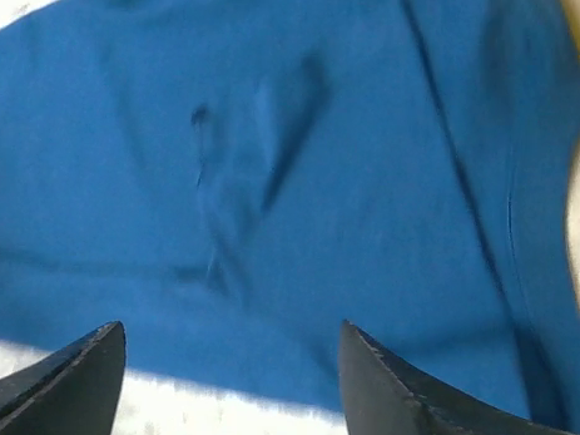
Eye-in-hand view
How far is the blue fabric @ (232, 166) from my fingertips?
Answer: 7.8 inches
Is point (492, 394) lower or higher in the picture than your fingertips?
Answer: lower
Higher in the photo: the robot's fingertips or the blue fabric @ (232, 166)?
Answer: the blue fabric @ (232, 166)
